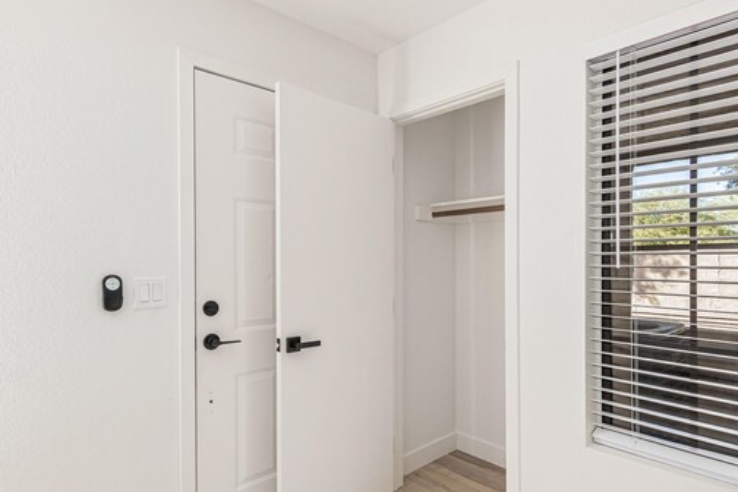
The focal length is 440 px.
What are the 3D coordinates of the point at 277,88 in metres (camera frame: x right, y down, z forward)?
(-0.40, -0.68, 1.95)

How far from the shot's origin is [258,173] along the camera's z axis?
82.8 inches

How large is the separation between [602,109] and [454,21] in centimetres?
89

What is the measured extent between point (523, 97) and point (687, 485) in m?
1.57

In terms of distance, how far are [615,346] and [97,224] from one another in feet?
6.71

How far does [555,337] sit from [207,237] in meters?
1.53

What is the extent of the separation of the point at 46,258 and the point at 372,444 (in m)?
1.71

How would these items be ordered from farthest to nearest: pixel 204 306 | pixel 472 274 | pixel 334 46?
1. pixel 472 274
2. pixel 334 46
3. pixel 204 306

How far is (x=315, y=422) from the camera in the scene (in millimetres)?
2064

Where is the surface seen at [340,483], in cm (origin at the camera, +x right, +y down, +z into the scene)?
(-14, 117, 216)

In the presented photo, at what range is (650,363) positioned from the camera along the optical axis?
5.45ft

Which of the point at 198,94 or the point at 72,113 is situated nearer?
the point at 72,113

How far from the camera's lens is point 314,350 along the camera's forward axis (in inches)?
81.3

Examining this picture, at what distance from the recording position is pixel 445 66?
227 cm

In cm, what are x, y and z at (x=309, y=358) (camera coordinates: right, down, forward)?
(-28, 52, 205)

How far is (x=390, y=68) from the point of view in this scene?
2556 millimetres

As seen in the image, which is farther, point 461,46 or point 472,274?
point 472,274

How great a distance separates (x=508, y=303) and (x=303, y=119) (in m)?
1.25

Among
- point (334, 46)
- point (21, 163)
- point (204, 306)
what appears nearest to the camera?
point (21, 163)

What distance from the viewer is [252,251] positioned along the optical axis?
2.08 metres

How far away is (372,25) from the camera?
7.55 feet

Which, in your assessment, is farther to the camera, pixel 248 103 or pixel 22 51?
pixel 248 103

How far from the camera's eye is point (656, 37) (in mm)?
1596
